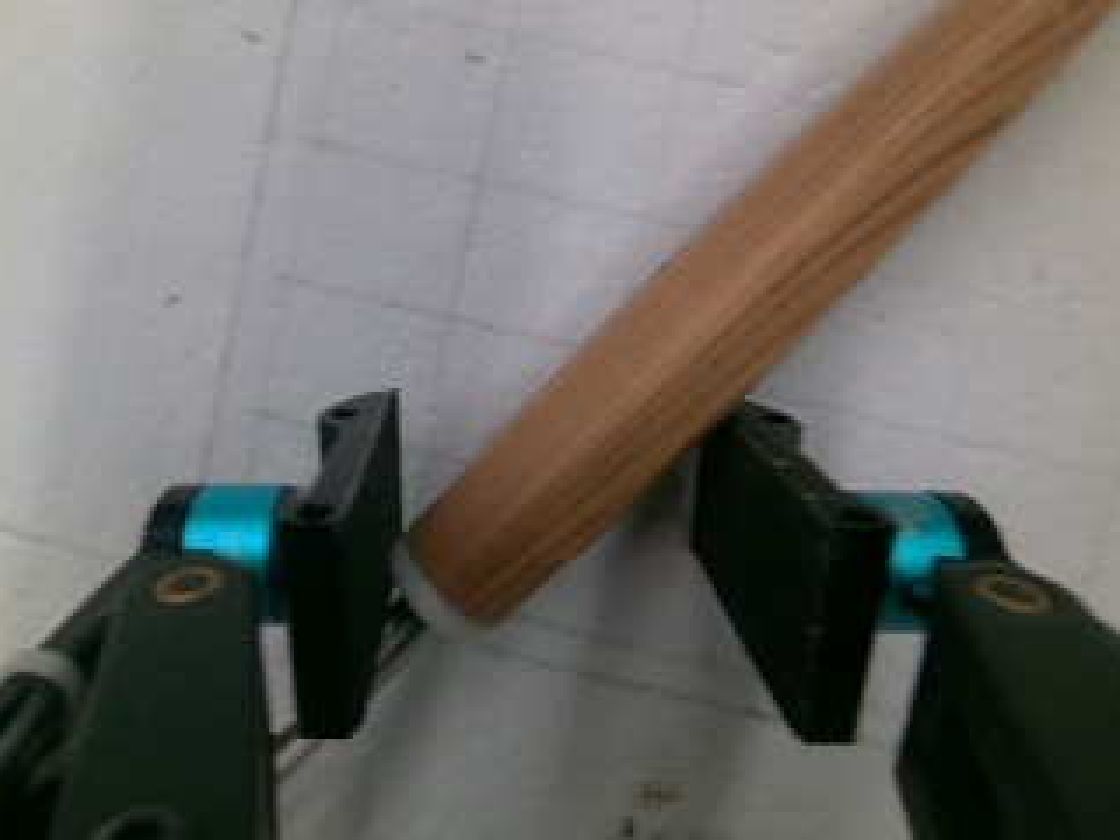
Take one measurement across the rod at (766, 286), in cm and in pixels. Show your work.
Real span ≈ 1.7 cm
Edge pixels: (703, 224), (807, 327)
Apparent span = sqrt((807 - 703)^2 + (327 - 224)^2) = 146 px
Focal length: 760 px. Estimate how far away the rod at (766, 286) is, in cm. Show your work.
Distance from the camera = focal length * real span / apparent span = 760 * 1.7 / 146 = 8.8 cm
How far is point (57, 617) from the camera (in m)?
0.110
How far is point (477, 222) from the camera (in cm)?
10.2
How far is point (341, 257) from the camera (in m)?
0.103
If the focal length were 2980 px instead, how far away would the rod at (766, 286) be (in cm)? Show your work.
Distance from the camera = focal length * real span / apparent span = 2980 * 1.7 / 146 = 34.7 cm
